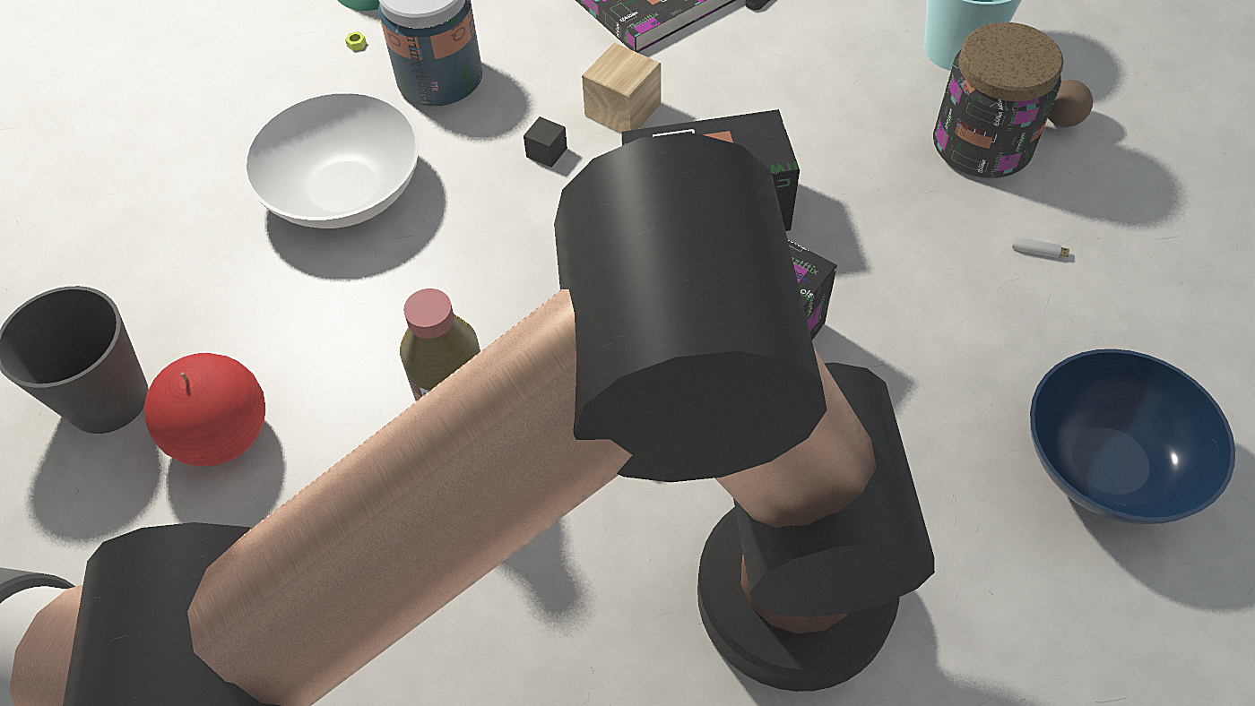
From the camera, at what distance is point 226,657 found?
447mm

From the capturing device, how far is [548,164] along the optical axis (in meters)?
0.970

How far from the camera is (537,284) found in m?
0.902

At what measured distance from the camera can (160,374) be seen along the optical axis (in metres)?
0.781

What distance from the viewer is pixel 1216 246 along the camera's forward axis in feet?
2.974

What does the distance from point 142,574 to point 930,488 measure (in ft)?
1.736

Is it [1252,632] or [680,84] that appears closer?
[1252,632]

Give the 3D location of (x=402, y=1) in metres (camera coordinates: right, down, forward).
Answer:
(-0.188, -0.293, 0.937)

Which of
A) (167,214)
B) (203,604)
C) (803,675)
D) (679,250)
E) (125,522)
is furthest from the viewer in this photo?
(167,214)

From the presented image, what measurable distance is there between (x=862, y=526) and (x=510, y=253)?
0.452 m

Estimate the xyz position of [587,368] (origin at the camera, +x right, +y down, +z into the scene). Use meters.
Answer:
(-0.015, 0.006, 0.420)

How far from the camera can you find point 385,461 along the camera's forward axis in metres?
0.446

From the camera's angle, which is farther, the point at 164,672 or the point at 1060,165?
the point at 1060,165

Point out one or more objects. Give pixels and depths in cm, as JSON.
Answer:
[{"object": "cube", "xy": [622, 89], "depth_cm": 95.2}, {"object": "ball", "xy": [1071, 104], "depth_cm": 95.2}]

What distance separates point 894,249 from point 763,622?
0.351 metres

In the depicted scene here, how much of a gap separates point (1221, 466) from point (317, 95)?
75.5cm

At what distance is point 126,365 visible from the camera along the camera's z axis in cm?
80.1

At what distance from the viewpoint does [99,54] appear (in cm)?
106.4
